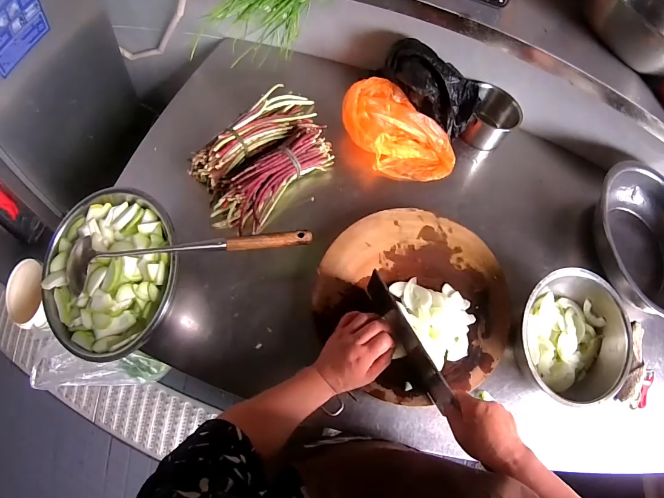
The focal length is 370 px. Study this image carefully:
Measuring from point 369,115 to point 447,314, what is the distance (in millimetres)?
391

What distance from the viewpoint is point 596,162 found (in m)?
0.79

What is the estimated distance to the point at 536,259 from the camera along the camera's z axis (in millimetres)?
675

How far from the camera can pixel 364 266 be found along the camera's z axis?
600mm

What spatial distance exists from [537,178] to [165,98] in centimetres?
106.3

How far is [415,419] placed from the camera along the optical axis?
55.2cm

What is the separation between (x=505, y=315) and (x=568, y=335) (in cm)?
13.3

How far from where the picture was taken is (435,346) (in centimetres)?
53.6

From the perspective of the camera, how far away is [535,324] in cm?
57.8

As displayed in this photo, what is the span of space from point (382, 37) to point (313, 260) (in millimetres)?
512

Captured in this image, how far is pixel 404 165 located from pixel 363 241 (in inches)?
8.03

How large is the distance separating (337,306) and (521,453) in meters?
0.34

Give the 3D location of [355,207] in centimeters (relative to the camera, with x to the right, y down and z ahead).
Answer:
(4.2, -7.5, 67.9)

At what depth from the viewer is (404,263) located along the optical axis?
1.996 feet

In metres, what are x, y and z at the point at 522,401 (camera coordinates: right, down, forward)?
(0.335, 0.282, 0.570)

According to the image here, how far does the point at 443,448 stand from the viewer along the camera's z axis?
21.25 inches

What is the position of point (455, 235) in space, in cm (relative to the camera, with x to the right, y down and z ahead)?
(21.5, -2.4, 62.6)

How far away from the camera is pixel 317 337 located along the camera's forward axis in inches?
21.92
